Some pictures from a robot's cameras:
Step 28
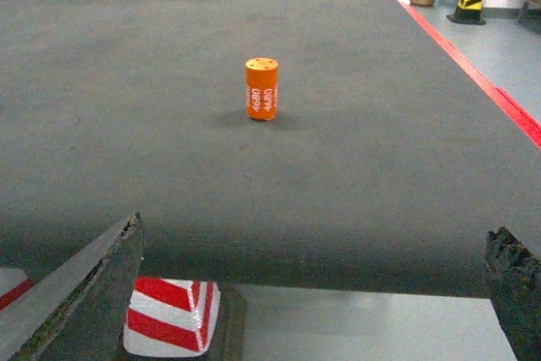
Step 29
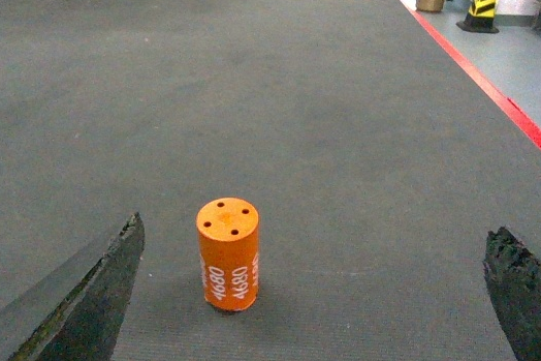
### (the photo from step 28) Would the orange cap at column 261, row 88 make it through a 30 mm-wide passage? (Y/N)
N

